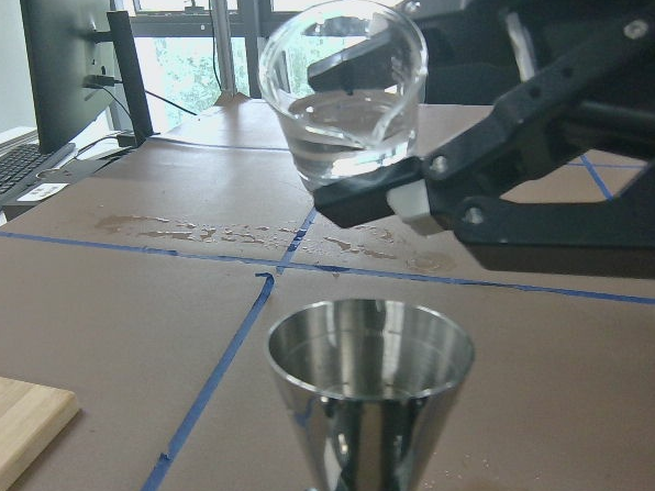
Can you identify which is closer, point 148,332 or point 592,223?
point 592,223

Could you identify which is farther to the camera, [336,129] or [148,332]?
[148,332]

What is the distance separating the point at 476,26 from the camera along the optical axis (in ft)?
0.54

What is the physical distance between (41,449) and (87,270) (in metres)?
0.26

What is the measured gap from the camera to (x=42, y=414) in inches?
14.16

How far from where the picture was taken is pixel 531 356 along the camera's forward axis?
1.414 ft

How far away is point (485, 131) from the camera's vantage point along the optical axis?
14.3cm

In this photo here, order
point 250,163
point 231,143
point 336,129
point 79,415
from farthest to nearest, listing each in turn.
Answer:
point 231,143 > point 250,163 > point 79,415 > point 336,129

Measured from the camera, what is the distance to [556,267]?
0.446 feet

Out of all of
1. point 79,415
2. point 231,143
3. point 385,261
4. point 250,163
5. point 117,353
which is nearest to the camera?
point 79,415

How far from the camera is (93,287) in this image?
541 millimetres

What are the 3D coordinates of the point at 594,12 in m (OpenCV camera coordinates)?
(0.072, -0.063, 0.139)

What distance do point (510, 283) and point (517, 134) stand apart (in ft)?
1.38

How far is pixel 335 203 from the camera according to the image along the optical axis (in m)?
0.17

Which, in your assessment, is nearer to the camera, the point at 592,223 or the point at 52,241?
the point at 592,223

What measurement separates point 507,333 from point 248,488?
260 millimetres

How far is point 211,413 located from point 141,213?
403 mm

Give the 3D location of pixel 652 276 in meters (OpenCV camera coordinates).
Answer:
(0.081, 0.008, 0.127)

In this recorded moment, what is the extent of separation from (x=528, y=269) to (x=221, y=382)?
0.32m

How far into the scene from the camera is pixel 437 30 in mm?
170

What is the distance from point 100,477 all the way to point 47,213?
1.602ft

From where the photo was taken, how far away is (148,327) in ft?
1.56

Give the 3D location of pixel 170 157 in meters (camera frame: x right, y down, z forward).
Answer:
(-0.283, -0.159, 0.923)
